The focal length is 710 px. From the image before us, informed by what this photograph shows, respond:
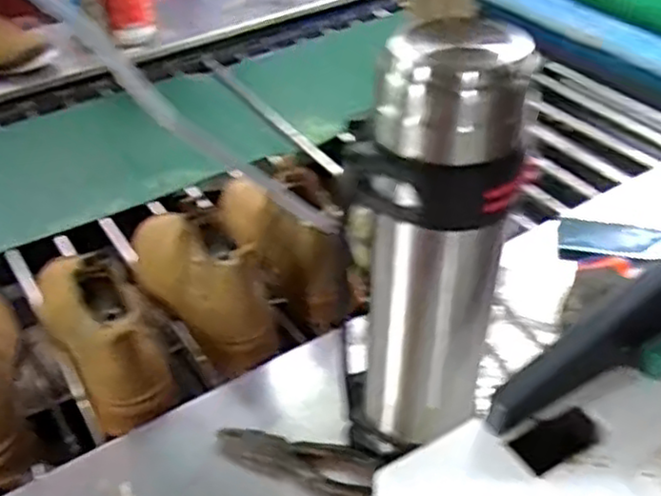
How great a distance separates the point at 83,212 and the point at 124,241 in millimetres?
484

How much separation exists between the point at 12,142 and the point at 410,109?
3.632 feet

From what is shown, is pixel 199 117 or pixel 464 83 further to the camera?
pixel 199 117

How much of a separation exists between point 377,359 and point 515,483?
0.180 m

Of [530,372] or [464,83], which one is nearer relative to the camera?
[464,83]

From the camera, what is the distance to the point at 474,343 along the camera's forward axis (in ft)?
2.002

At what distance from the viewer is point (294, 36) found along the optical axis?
166.9 centimetres

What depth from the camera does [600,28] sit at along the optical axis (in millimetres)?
1642

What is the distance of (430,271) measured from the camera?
0.547 meters

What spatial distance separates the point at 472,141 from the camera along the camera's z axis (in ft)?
1.551

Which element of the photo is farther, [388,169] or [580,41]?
[580,41]

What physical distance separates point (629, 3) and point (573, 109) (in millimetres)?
657

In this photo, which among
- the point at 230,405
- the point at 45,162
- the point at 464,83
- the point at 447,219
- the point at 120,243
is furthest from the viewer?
the point at 45,162

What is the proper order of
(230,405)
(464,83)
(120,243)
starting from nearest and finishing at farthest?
(464,83)
(230,405)
(120,243)

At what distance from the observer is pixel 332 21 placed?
1727 mm

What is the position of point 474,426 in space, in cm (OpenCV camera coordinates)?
(11.3, 13.9, 54.5)

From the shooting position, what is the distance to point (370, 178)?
514 mm

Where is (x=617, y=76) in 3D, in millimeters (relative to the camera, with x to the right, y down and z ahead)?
(561, -333, 1424)

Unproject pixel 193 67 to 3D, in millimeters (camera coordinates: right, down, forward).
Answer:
(-285, -375, 1514)

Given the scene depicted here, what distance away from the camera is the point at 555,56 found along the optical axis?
1.500m

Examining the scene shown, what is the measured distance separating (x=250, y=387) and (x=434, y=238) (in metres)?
0.339

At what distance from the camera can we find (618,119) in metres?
1.339

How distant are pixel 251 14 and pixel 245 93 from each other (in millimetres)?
184
